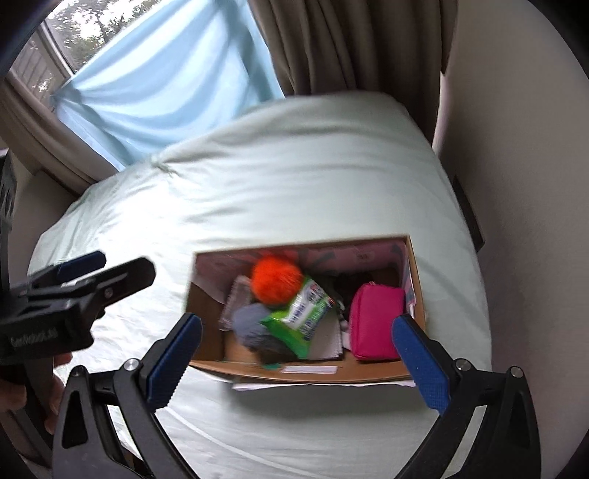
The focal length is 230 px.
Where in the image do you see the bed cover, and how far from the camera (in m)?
(313, 165), 0.476 m

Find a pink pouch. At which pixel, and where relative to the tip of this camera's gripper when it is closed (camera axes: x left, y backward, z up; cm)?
[374,318], offset (-9.7, -13.0, -4.7)

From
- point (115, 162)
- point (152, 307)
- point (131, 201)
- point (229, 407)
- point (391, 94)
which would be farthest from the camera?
point (115, 162)

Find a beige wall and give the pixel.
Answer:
(533,220)

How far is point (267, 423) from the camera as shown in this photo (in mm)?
280

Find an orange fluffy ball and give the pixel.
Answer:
(276, 279)

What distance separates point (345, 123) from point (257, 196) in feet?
0.966

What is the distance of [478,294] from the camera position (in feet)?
0.881

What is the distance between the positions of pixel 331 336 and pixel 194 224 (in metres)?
0.403

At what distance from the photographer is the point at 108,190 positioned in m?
0.792

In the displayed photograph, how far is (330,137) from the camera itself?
50.2 cm

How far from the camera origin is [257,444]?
0.865ft

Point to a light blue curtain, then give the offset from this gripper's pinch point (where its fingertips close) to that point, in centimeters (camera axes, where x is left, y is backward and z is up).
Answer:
(165, 85), offset (57.5, -54.0, 77.4)

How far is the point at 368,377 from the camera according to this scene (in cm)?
20.1

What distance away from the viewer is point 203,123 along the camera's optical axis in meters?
0.892

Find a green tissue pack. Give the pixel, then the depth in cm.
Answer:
[300,316], 27.4 cm

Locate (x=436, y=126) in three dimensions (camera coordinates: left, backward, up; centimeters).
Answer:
(-50.5, -59.7, 44.8)

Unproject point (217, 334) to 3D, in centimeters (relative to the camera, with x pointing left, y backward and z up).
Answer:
(13.1, -34.3, -13.7)

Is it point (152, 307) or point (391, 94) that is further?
point (391, 94)

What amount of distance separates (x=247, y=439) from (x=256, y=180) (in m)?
0.530

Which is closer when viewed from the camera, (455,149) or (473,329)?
(473,329)

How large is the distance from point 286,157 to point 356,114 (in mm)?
224

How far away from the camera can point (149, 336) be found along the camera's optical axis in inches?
16.04
